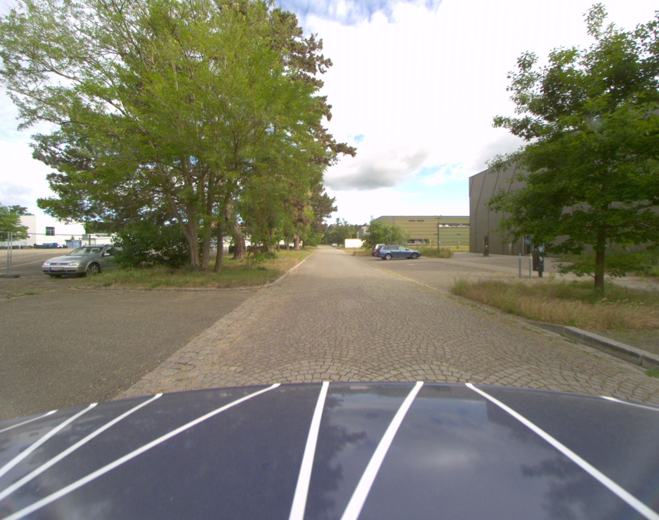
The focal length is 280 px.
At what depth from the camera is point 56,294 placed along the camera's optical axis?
9.45m

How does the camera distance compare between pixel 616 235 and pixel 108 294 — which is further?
pixel 108 294

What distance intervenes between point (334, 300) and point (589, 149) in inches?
265

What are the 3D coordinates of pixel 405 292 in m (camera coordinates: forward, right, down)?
(9.94, 2.68, 1.12)

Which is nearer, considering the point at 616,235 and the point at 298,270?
the point at 616,235

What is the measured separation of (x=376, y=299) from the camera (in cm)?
829

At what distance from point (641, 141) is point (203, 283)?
12.6 meters

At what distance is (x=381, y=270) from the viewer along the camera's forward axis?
1807 centimetres

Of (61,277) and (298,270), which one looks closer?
(61,277)

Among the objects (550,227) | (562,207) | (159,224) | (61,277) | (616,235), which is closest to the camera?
(616,235)

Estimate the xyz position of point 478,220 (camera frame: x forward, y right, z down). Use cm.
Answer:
(3425, 1837, -485)

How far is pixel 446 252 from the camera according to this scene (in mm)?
28342

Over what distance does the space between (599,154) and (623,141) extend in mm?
488

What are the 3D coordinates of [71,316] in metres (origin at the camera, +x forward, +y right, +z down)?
(6.40, -5.93, 1.29)

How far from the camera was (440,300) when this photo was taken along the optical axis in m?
8.59

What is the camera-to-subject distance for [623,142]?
514cm

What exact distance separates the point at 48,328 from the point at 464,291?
33.7 feet

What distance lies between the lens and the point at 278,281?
1227 centimetres

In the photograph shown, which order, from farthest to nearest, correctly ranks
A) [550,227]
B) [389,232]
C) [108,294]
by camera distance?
[389,232] > [108,294] > [550,227]

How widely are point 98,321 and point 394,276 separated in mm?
12056

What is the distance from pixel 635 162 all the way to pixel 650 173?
5.10ft

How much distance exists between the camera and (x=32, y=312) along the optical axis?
6.76m

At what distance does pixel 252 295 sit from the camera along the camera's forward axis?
9.64 metres
